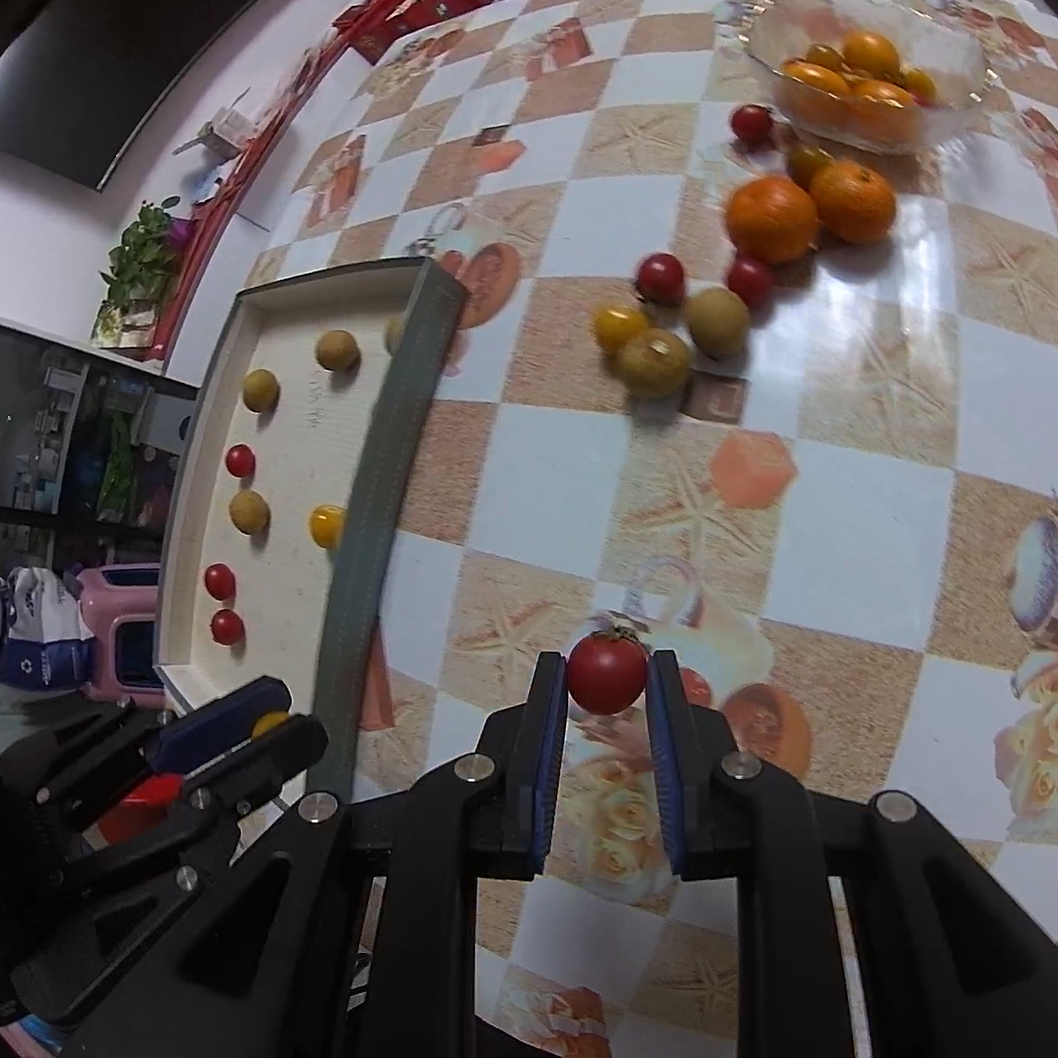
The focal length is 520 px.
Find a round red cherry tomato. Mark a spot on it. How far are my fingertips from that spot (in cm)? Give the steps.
Where the fingertips would meet: at (608, 682), depth ≈ 12.9 cm
Round red cherry tomato: at (606, 670), depth ≈ 11.7 cm
Forward = object depth - fingertip depth = 11.7 - 12.9 = -1.2 cm
Right of the fingertips ≈ -0.1 cm
Down from the fingertips ≈ -0.6 cm
Total distance = √(forward² + right² + down²) = √((-1.2)² + (-0.1)² + (-0.6)²) = 1.3 cm
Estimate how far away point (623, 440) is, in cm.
20.2
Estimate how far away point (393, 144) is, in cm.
29.4
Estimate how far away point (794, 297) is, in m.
0.183
